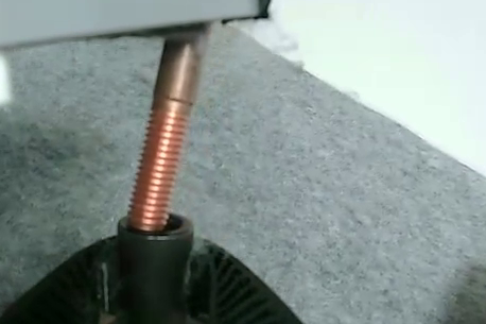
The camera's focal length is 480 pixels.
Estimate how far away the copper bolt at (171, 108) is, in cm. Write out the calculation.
Physical span ≈ 4.6 cm
Edge pixels: (146, 231), (187, 34)
Span in pixels = √((187 − 146)² + (231 − 34)²) = 201 px
Depth = focal length × physical span / span in pixels = 480 × 4.6 / 201 = 11.0 cm
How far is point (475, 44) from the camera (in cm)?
39.4
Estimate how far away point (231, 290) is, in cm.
10.6
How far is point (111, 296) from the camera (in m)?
0.114
